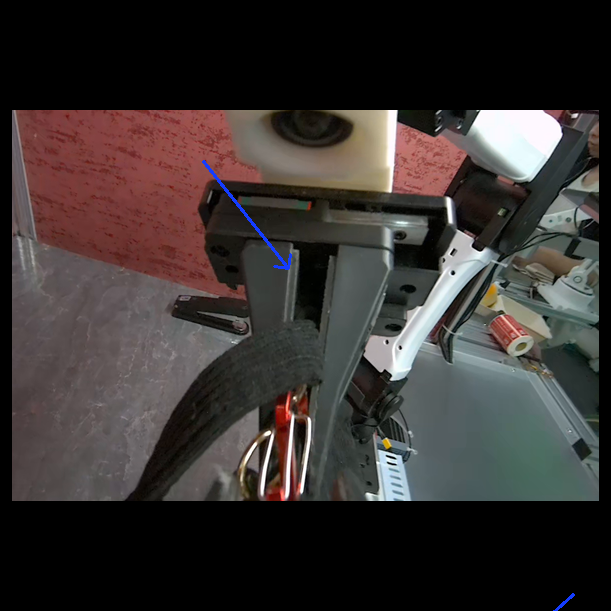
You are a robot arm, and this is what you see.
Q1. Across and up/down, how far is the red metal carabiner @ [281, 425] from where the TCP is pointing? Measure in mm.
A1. 1 to the left, then 7 up

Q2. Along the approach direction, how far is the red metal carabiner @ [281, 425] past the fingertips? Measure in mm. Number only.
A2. 15

